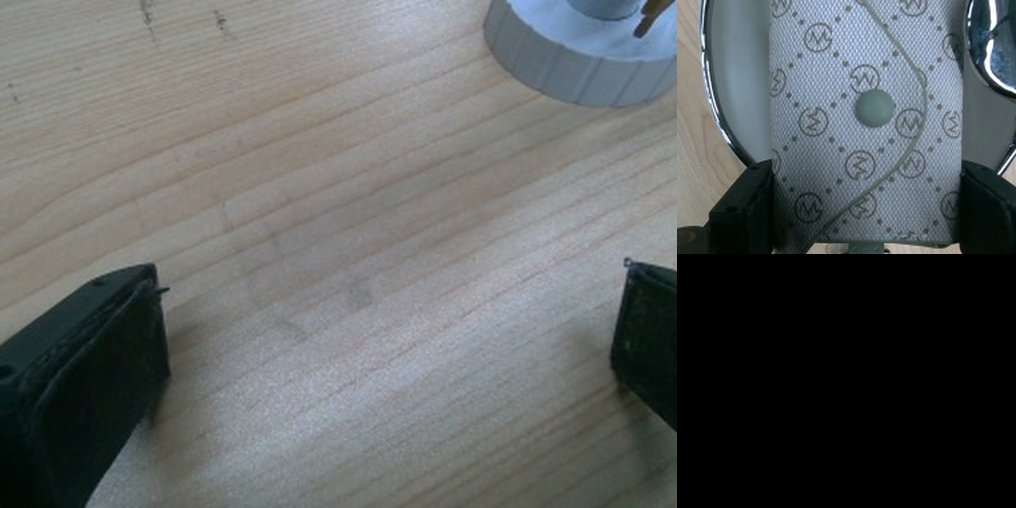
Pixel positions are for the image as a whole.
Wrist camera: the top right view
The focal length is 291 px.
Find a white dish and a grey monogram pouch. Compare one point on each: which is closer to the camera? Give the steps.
White dish: pixel (714, 101), depth ≈ 11.3 cm
Grey monogram pouch: pixel (865, 120), depth ≈ 8.0 cm
Depths: 8.0 < 11.3
Closer: grey monogram pouch
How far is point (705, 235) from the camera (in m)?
0.066
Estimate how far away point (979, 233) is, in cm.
7.9
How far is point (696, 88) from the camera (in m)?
0.173
